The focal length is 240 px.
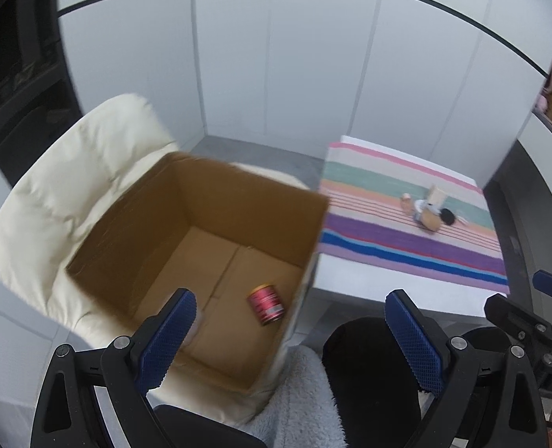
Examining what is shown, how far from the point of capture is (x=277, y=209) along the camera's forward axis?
38.9 cm

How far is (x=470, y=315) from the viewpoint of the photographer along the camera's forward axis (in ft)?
1.242

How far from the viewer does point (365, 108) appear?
1019 millimetres

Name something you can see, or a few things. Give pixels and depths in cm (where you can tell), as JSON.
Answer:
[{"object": "striped cloth", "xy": [401, 234], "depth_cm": 50.6}, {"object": "cardboard box", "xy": [197, 211], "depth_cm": 48.9}, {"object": "cream chair", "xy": [68, 180]}]

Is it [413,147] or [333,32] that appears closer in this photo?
[333,32]

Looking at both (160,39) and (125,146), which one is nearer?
(125,146)

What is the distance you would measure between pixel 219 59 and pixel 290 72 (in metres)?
0.394

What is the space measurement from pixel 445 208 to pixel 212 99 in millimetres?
1296

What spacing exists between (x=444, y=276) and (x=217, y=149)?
4.360ft

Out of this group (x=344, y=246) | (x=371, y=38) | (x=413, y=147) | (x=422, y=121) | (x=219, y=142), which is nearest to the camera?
(x=344, y=246)

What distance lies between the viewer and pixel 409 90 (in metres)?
0.855

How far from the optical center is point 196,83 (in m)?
1.161

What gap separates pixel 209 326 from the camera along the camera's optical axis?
0.405m

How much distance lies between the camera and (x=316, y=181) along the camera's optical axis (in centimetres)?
123.6

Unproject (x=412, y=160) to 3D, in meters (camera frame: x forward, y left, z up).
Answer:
(0.688, -0.447, 0.213)

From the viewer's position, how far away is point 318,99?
107.2cm

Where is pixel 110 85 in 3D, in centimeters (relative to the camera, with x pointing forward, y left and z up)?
(64.4, 63.9, 52.3)

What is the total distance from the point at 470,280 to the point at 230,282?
559mm
